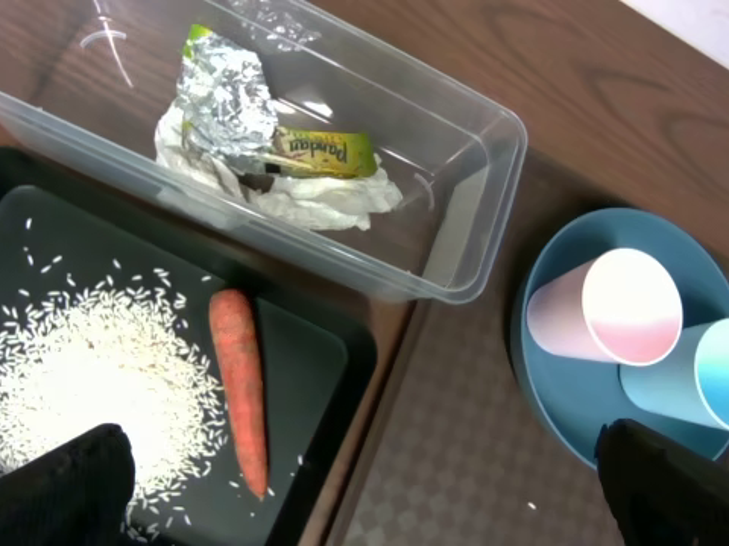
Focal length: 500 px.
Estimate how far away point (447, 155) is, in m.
0.361
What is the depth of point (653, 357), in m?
0.309
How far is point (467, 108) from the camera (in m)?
0.315
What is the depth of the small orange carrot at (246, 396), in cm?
31.3
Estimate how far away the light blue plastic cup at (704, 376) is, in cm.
33.5
